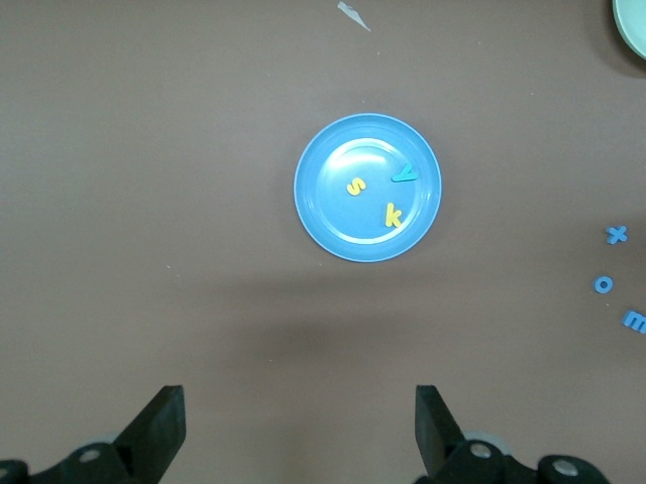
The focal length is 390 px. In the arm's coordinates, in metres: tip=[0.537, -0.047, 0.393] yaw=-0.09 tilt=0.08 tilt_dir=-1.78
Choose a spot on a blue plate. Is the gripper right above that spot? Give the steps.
Blue plate: at (368, 178)
Where the gripper would land: (321, 245)
Offset right in the image ≈ 0.066 m
Offset up in the image ≈ 0.089 m
Image right, in the arm's axes = (cos(yaw), sin(yaw)) = (cos(-0.09), sin(-0.09)) = (0.996, -0.090)
Image up, in the arm's axes = (-sin(yaw), cos(yaw)) = (0.090, 0.996)
Move = offset right × image right + offset up × image up = 0.066 × (0.996, -0.090) + 0.089 × (0.090, 0.996) = (0.074, 0.083) m
Goal = tip + move = (0.537, -0.047) + (0.074, 0.083) = (0.611, 0.036) m
Length of the move = √(0.074² + 0.083²) = 0.111 m
Lined up (within 0.02 m)? 0.111 ≥ 0.02, so no
